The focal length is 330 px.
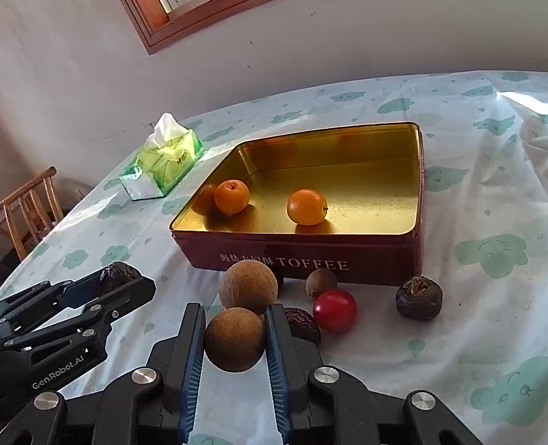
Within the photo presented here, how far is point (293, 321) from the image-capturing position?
0.209 m

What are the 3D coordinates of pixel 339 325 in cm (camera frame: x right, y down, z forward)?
(4.6, 6.9, 21.1)

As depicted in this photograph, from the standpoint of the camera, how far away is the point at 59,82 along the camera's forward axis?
121.6 cm

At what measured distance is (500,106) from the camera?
36.9 cm

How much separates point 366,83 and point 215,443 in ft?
2.069

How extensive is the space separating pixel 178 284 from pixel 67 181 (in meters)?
2.111

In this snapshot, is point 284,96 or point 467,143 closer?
point 467,143

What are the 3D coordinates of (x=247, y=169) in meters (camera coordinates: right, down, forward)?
(-0.035, -0.072, 0.441)

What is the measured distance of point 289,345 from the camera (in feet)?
0.304

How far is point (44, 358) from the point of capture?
0.131m

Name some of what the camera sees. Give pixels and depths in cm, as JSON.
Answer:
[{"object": "brown round fruit", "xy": [235, 340], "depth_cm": 10.1}]

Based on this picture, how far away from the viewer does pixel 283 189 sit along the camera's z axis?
1.293 ft

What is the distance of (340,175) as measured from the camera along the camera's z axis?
1.235ft

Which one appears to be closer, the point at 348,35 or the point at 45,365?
the point at 45,365

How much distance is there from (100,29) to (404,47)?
101.8cm

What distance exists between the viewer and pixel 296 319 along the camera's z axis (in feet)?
0.690

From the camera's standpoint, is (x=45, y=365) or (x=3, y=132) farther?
(x=3, y=132)

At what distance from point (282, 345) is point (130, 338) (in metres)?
0.247
